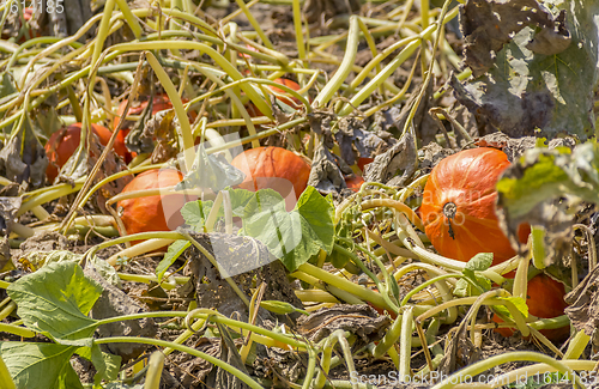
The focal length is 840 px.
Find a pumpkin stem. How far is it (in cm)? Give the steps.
Pixel: (451, 216)
Opposite edges: (449, 202), (452, 238)
Size in pixels = √((452 − 449)² + (238 − 202)²) = 36 px
Actual size ≈ 6.0 cm
Depth = focal length × actual size ÷ size in pixels = 840 × 6.0 ÷ 36 = 140.0 cm
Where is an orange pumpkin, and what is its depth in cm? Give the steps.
Pixel: (467, 206)
Opposite edges: (464, 151), (470, 257)
Size in pixels = √((470 − 464)² + (257 − 151)²) = 106 px
Actual size ≈ 17.9 cm
Depth = focal length × actual size ÷ size in pixels = 840 × 17.9 ÷ 106 = 141.8 cm
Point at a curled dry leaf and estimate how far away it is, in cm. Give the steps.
Pixel: (119, 308)
Opposite edges: (90, 265), (140, 353)
Size in pixels = √((140 − 90)² + (353 − 265)²) = 101 px
Actual size ≈ 15.1 cm
Depth = focal length × actual size ÷ size in pixels = 840 × 15.1 ÷ 101 = 125.6 cm
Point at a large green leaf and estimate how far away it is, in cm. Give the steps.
Pixel: (56, 301)
Opposite edges: (10, 285), (96, 321)
Size in pixels = √((96 − 10)² + (321 − 285)²) = 93 px
Actual size ≈ 13.0 cm
Depth = focal length × actual size ÷ size in pixels = 840 × 13.0 ÷ 93 = 117.4 cm
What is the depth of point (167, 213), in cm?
161.3
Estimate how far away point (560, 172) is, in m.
0.874
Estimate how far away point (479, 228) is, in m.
1.392
